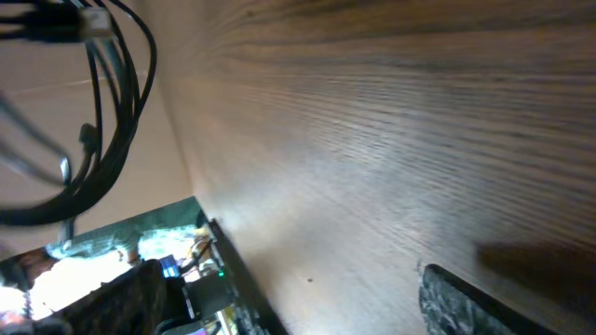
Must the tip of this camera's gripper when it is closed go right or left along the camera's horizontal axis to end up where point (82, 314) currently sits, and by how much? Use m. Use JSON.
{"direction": "left", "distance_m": 0.043}

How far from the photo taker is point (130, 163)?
896 mm

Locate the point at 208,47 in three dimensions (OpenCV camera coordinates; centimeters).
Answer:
(-8.2, -11.1, 28.2)

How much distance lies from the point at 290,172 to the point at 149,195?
876 mm

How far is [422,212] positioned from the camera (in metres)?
0.10

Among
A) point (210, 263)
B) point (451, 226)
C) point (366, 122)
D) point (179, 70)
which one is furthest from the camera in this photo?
point (210, 263)

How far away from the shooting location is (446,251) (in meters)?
0.10

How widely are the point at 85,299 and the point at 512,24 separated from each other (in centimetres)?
11.0

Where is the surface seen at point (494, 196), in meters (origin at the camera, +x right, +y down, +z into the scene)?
(0.052, 0.008, 0.078)

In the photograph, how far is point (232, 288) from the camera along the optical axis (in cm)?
48.4

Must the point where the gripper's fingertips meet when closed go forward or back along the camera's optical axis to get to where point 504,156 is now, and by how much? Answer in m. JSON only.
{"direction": "back", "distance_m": 0.022}

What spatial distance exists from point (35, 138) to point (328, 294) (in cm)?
91.2

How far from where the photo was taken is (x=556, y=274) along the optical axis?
71 millimetres

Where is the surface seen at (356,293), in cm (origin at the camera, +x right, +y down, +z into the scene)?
(3.4, 7.1, 16.8)

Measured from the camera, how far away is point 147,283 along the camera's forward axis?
83 mm

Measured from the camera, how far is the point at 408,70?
3.55 inches

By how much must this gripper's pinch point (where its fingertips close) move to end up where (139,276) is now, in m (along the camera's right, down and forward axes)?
(-0.041, -0.006, -0.015)

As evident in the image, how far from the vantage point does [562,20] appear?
56 millimetres

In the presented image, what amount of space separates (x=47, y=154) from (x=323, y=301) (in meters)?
0.90

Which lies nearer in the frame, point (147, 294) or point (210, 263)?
point (147, 294)

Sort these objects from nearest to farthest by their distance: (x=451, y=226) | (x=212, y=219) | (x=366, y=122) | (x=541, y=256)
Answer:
(x=541, y=256), (x=451, y=226), (x=366, y=122), (x=212, y=219)

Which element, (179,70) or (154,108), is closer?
(179,70)

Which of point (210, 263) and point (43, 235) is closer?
point (210, 263)

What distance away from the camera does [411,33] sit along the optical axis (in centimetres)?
8.5

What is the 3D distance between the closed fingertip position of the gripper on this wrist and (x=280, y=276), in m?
0.23

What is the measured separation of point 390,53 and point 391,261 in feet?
0.27

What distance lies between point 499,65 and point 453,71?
0.037 feet
